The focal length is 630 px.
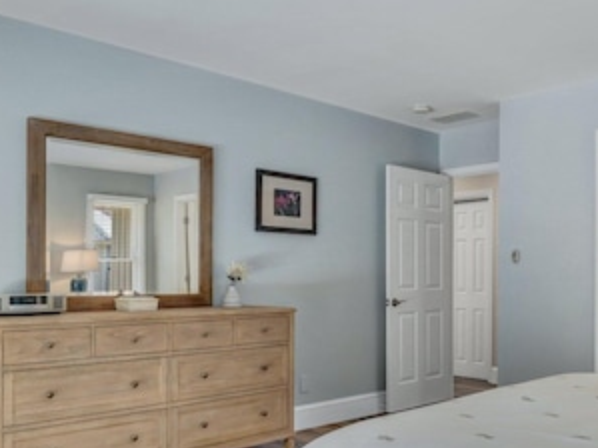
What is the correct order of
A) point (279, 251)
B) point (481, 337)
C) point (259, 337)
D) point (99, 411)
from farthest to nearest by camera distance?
point (481, 337), point (279, 251), point (259, 337), point (99, 411)

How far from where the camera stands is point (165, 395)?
3.38 m

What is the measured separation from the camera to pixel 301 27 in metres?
3.42

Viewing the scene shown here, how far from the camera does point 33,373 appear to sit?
301 centimetres

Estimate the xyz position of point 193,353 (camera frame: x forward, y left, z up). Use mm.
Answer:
(3486, 552, -701)

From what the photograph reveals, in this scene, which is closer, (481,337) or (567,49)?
(567,49)

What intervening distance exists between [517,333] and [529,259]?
542mm

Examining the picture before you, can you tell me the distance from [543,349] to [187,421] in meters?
2.39

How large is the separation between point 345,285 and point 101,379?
2.15 m

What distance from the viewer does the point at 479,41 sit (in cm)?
345

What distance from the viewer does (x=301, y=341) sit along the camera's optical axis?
4.60 m

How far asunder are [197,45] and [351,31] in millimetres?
924

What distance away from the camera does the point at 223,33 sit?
11.8 ft

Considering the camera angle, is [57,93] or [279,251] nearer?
[57,93]

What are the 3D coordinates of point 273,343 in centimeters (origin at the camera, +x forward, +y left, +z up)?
(381, 14, -72)

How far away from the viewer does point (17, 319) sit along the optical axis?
122 inches

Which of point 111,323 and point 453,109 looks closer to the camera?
point 111,323

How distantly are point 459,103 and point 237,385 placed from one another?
2.61 metres

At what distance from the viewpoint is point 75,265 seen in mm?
3646

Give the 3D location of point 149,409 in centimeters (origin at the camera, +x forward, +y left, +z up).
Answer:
(332, 75, -95)

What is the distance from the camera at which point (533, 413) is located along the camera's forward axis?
5.92 feet

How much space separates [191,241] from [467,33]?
205 centimetres

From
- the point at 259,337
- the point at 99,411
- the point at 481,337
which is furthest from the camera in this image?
the point at 481,337
